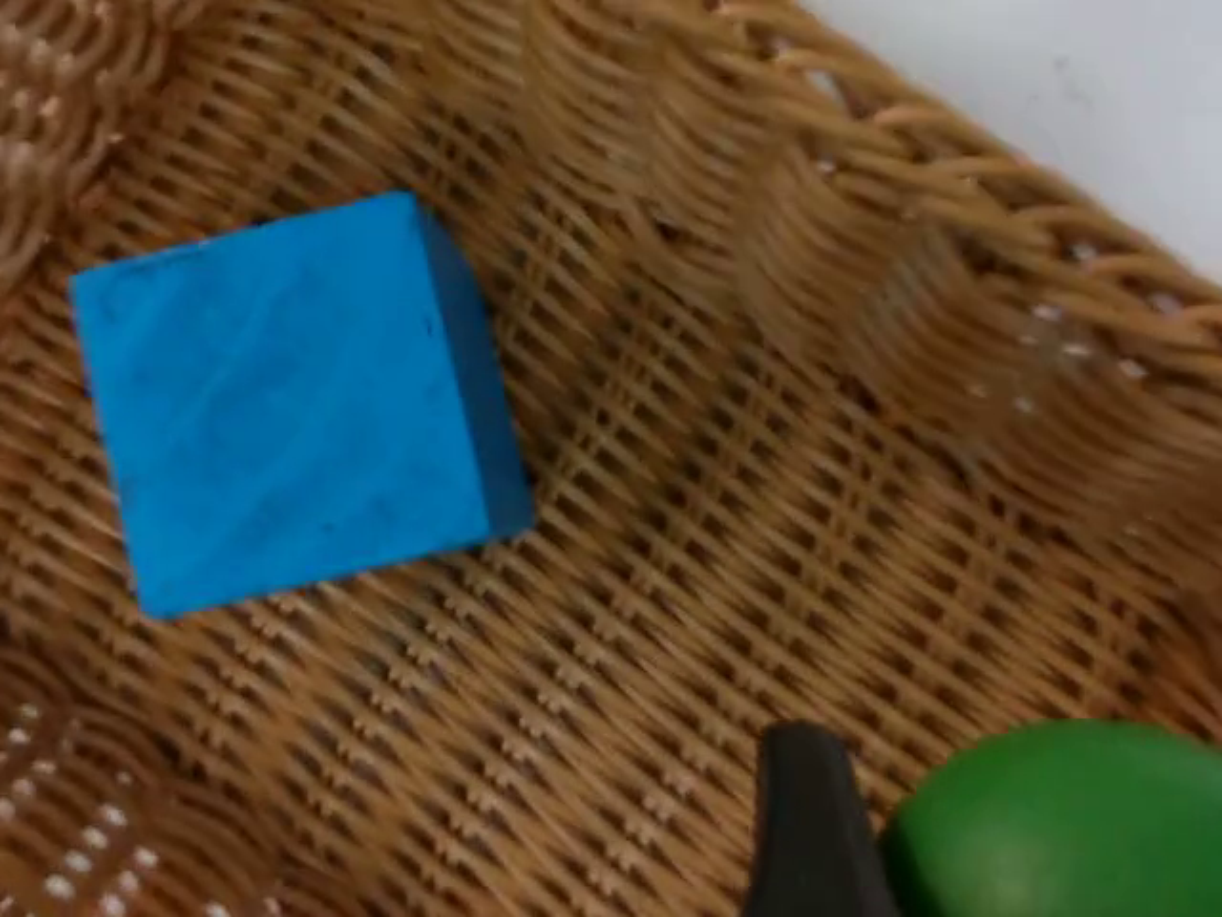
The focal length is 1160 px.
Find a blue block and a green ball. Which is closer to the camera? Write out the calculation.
Blue block: pixel (294, 377), depth ≈ 15.9 cm
Green ball: pixel (1075, 816), depth ≈ 9.9 cm
Comparison: 9.9 < 15.9
Answer: green ball
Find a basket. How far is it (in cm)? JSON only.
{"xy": [867, 405], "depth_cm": 20.6}
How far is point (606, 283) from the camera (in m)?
0.21
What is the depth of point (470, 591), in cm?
20.9
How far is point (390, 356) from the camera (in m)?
0.16
